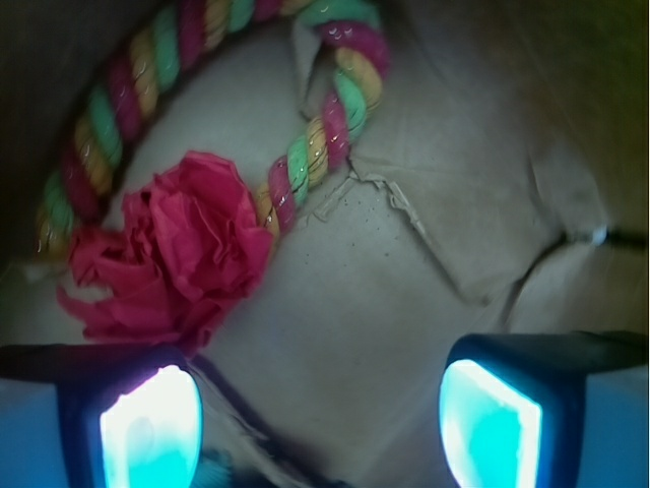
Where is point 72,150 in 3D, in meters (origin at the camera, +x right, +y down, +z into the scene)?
(-0.079, -0.032, 0.106)

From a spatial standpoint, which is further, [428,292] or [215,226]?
[428,292]

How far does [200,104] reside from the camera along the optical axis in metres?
0.129

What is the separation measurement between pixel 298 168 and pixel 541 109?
10.9cm

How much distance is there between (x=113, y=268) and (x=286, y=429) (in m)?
0.099

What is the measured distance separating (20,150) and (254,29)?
94 mm

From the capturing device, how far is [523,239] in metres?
0.149

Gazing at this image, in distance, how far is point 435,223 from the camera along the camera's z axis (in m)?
0.145

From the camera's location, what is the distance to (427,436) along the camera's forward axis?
0.145 m

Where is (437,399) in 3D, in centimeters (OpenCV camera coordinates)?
(5.7, 6.7, 14.5)

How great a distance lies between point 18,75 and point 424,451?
20.3 cm

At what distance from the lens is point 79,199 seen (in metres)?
0.109

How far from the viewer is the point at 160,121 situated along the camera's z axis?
0.413ft

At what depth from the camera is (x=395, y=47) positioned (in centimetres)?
13.9

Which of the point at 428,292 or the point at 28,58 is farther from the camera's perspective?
the point at 428,292

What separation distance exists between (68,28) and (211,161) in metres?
0.056

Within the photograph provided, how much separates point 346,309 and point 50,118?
0.415ft

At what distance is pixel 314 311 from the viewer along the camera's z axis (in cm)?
14.0

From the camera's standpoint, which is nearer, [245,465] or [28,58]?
[28,58]

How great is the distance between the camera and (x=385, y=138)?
0.142m

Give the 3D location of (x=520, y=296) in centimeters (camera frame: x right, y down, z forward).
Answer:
(9.6, 2.2, 14.8)
